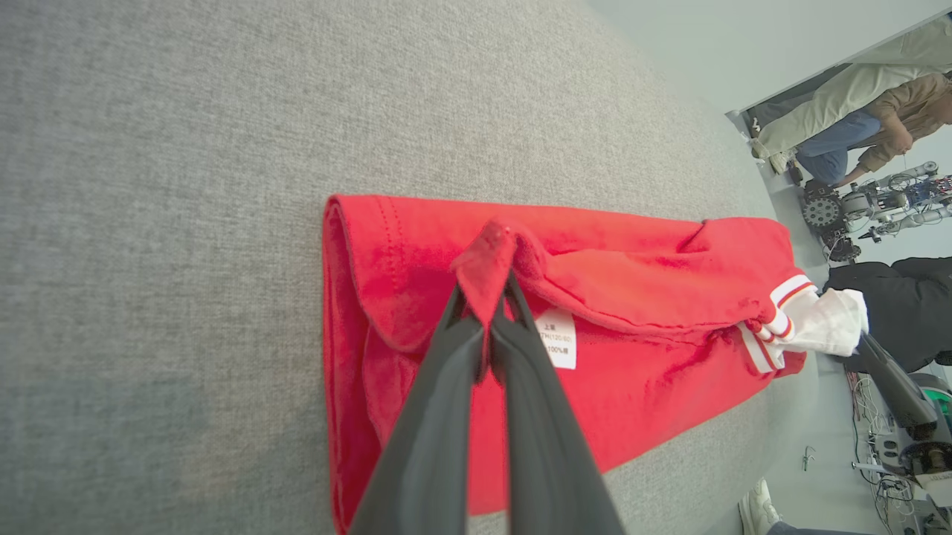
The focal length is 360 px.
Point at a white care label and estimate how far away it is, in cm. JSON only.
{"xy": [556, 322], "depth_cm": 15.6}
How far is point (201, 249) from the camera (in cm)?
10.4
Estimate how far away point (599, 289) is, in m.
0.174
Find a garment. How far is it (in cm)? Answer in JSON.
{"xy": [679, 290], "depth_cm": 21.4}
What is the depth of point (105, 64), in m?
0.098
